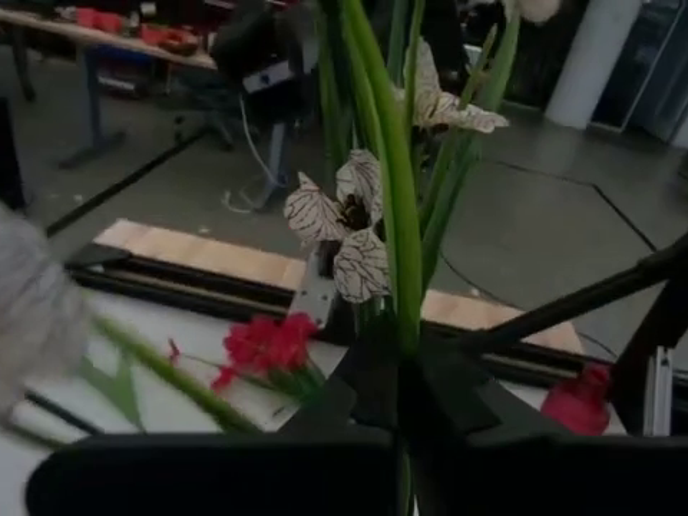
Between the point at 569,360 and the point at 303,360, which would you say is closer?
the point at 303,360

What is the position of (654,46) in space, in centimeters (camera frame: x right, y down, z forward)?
(364.1, -248.1, 528.5)

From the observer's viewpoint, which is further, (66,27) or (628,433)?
(66,27)

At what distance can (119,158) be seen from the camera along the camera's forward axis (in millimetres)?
3139

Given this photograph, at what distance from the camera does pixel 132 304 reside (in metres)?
0.594

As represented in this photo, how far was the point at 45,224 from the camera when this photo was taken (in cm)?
231.6

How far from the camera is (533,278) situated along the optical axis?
2786mm

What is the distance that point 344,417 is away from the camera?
0.061 m

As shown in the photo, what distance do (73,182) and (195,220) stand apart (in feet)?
2.550

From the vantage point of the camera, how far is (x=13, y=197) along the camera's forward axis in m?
2.332

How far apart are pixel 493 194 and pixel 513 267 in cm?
122.3

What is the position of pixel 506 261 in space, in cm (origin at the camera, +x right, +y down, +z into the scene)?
(103.5, 2.3, 291.2)

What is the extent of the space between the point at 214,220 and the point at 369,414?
272.2cm

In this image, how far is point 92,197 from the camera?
263.2 cm

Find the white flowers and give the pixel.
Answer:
(350, 237)

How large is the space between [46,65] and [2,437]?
5331 mm

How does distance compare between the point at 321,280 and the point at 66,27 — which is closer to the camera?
the point at 321,280

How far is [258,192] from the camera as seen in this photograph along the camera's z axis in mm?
3101
